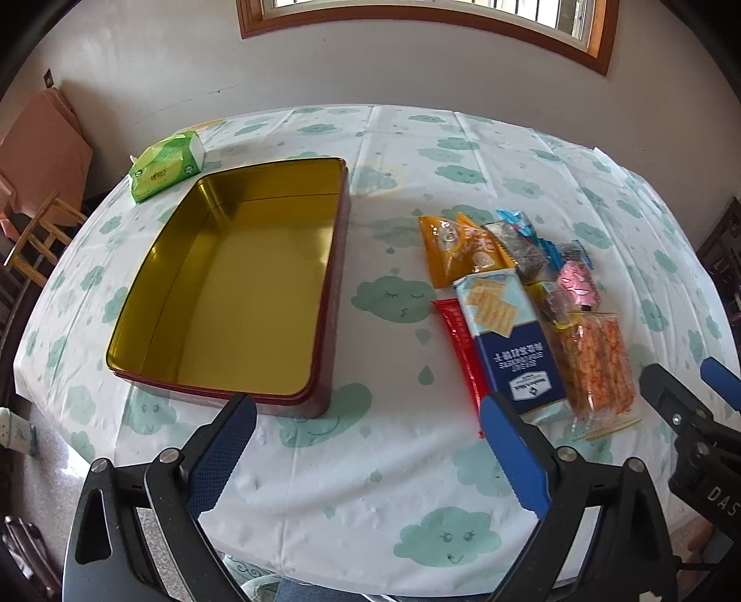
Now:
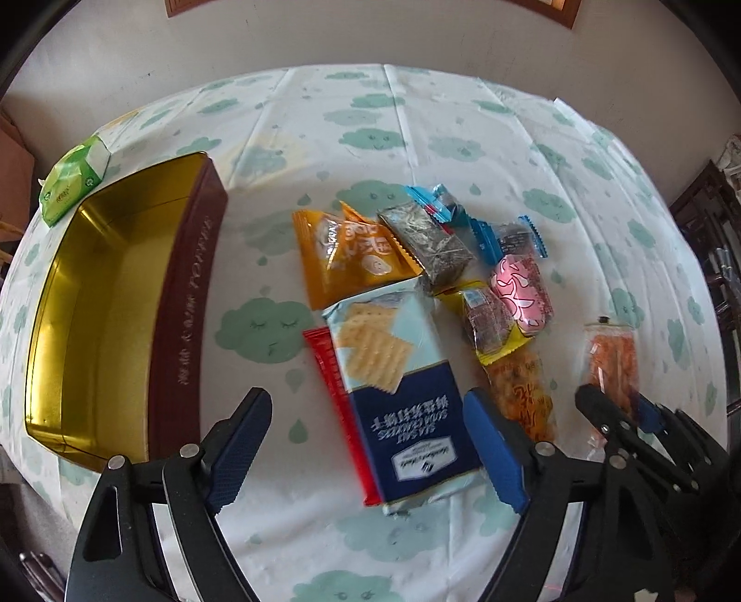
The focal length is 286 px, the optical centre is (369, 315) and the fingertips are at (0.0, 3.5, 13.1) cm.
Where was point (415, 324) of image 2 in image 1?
[517, 295]
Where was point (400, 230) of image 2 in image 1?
[499, 237]
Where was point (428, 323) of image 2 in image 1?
[524, 295]
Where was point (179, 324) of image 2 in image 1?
[336, 283]
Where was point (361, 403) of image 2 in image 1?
[486, 343]
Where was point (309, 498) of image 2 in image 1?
[431, 432]
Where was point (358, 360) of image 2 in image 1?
[482, 314]
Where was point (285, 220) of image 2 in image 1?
[404, 224]
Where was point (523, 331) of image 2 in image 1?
[581, 311]
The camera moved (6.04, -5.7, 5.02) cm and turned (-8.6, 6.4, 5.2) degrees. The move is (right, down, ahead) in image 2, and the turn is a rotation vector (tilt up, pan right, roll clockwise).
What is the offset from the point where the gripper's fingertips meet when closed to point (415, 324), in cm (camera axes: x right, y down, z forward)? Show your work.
Same point in image 1: (517, 295)
Lens distortion: large, but it mostly cancels out here
Without the rotation = (517, 295) rotated by (8.6, -6.4, -5.2) degrees = (477, 241)
Shift in y = 241 - 324 = -83 px
Pixels from centre = 241 - 315 = -74 px
Depth = (focal length * move down - pixels from centre * move ahead) / shift = (286 * (-5.7) - (-74) * 5.02) / (-83) = (-1630.2 - (-371.48)) / (-83) = -1258.72 / (-83) = 15.2 cm
Right of the camera = (x - centre x) * depth / focal length = (415 - 369) * 15.2 / 286 = 2.4 cm
Down from the camera = (y - centre y) * depth / focal length = (324 - 315) * 15.2 / 286 = 0.5 cm
Offset = (right, down, depth) - fingertips = (2.4, 0.5, 15.2) - (0.0, 3.5, 13.1) = (2.4, -3.0, 2.1) cm
Between the fingers? no
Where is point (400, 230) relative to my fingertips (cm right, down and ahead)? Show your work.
Same point in image 1: (499, 237)
Lens distortion: too large to triangulate
Depth by eye ~ 17.3 cm
Right of the camera ~ 2.0 cm
Down from the camera ~ -5.3 cm
Offset = (right, down, depth) - fingertips = (2.0, -5.3, 17.3) - (0.0, 3.5, 13.1) = (2.0, -8.8, 4.2) cm
Between the fingers? no
